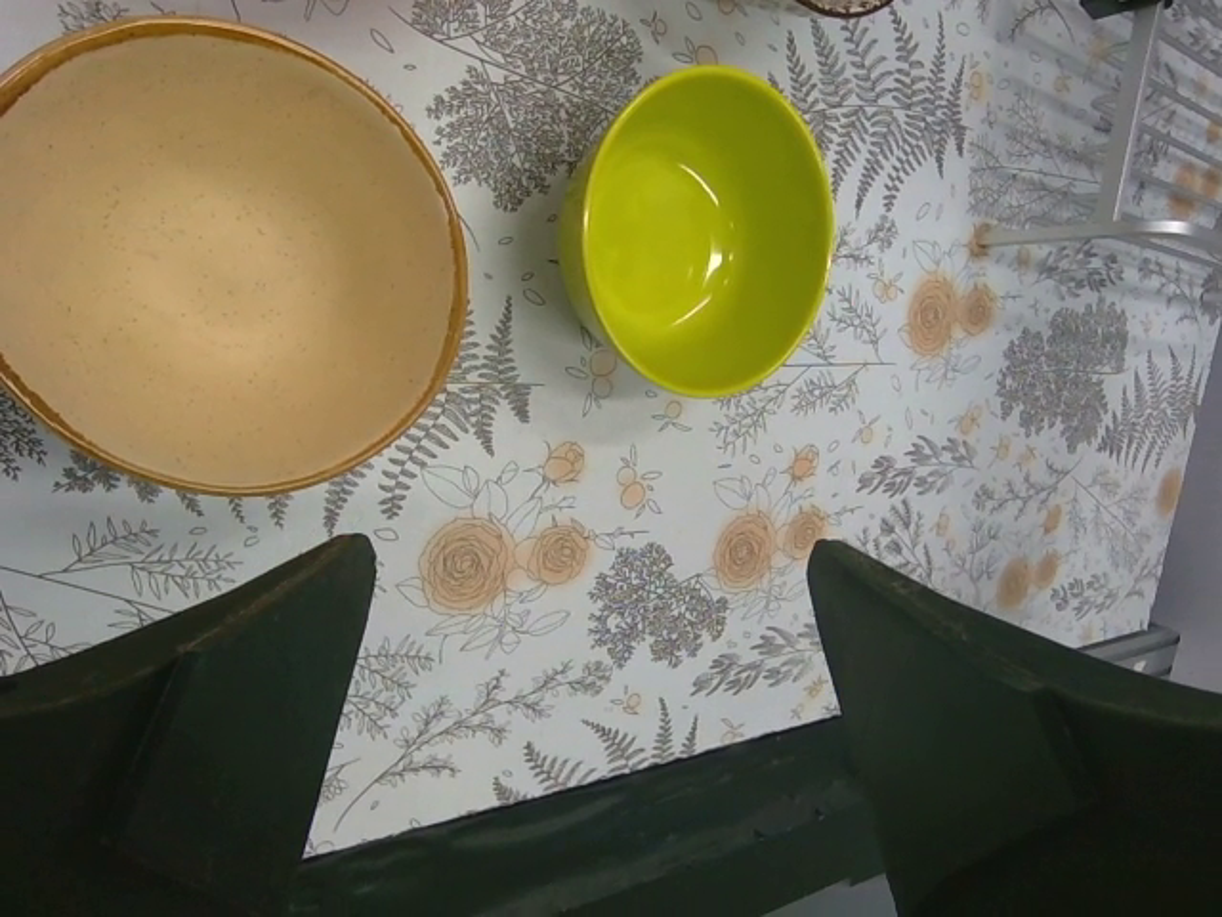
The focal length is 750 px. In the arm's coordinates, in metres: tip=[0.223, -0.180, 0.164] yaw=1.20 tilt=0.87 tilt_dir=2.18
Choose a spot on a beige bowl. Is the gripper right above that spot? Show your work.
Beige bowl: at (235, 258)
Spot straight below the gripper: (371, 451)
Error right in the picture ≈ -0.041 m
Error up in the picture ≈ 0.064 m
Picture right, in the arm's axes = (cos(yaw), sin(yaw)) = (cos(1.20), sin(1.20)) = (0.362, 0.932)
Picture up, in the arm's axes = (-sin(yaw), cos(yaw)) = (-0.932, 0.362)
Move = error right × picture right + error up × picture up = -0.041 × (0.362, 0.932) + 0.064 × (-0.932, 0.362) = (-0.074, -0.015) m
Goal = tip + move = (0.223, -0.180) + (-0.074, -0.015) = (0.149, -0.195) m
Length of the move = √((-0.074)² + (-0.015)²) = 0.076 m
Lined up (within 0.02 m)? 0.076 ≥ 0.02, so no
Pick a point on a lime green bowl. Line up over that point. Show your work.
Lime green bowl: at (697, 224)
Spot straight below the gripper: (371, 451)
Error right in the picture ≈ 0.134 m
Error up in the picture ≈ 0.085 m
Picture right, in the arm's axes = (cos(yaw), sin(yaw)) = (cos(1.20), sin(1.20)) = (0.362, 0.932)
Picture up, in the arm's axes = (-sin(yaw), cos(yaw)) = (-0.932, 0.362)
Move = error right × picture right + error up × picture up = 0.134 × (0.362, 0.932) + 0.085 × (-0.932, 0.362) = (-0.031, 0.156) m
Goal = tip + move = (0.223, -0.180) + (-0.031, 0.156) = (0.192, -0.024) m
Length of the move = √((-0.031)² + 0.156²) = 0.159 m
Lined up before the move (within 0.02 m)? 0.159 ≥ 0.02, so no
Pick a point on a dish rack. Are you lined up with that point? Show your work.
Dish rack: at (1127, 170)
Spot straight below the gripper: (371, 451)
Error right in the picture ≈ 0.345 m
Error up in the picture ≈ 0.118 m
Picture right, in the arm's axes = (cos(yaw), sin(yaw)) = (cos(1.20), sin(1.20)) = (0.362, 0.932)
Picture up, in the arm's axes = (-sin(yaw), cos(yaw)) = (-0.932, 0.362)
Move = error right × picture right + error up × picture up = 0.345 × (0.362, 0.932) + 0.118 × (-0.932, 0.362) = (0.015, 0.364) m
Goal = tip + move = (0.223, -0.180) + (0.015, 0.364) = (0.238, 0.184) m
Length of the move = √(0.015² + 0.364²) = 0.364 m
Lined up (within 0.02 m)? 0.364 ≥ 0.02, so no
